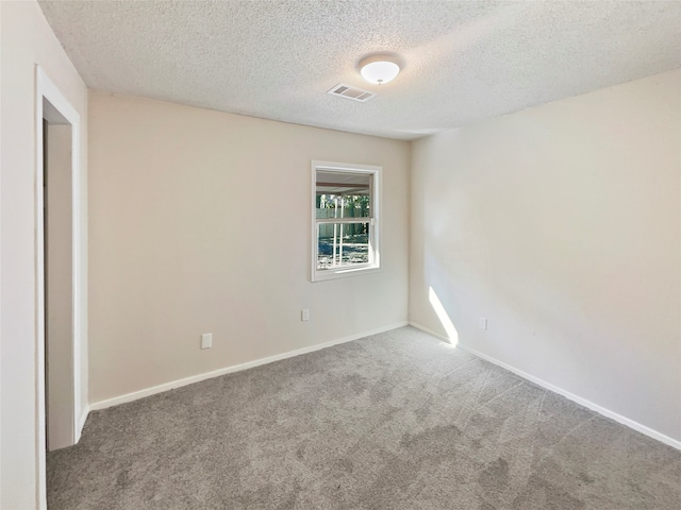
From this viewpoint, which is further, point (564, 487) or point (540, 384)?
point (540, 384)

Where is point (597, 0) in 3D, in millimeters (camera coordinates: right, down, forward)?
(1141, -1132, 1411)

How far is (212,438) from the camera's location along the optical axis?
6.89 feet

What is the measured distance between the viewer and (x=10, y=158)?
1.19 m

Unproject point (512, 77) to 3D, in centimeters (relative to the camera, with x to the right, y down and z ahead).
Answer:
(117, -121, 217)

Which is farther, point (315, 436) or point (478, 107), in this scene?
point (478, 107)

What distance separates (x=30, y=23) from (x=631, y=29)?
284 centimetres

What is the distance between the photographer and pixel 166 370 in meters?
2.71

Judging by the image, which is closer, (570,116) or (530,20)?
(530,20)

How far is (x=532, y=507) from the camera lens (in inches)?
62.9

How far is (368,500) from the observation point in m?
1.64

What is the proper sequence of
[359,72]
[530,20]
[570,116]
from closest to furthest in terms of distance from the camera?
[530,20], [359,72], [570,116]

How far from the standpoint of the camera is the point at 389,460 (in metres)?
1.91

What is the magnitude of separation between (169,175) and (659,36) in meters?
3.28

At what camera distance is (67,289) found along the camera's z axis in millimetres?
1970

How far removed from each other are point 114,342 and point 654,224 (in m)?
4.00

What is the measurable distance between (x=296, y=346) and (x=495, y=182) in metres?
2.63

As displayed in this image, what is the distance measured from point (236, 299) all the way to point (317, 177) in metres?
1.57

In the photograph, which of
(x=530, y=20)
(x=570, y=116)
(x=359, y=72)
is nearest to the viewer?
(x=530, y=20)

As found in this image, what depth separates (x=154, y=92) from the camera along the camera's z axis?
2.41 m

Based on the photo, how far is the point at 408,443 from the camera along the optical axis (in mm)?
2059

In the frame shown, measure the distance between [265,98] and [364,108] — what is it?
2.81ft

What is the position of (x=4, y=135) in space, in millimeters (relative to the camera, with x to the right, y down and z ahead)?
(-1208, -431, 1144)
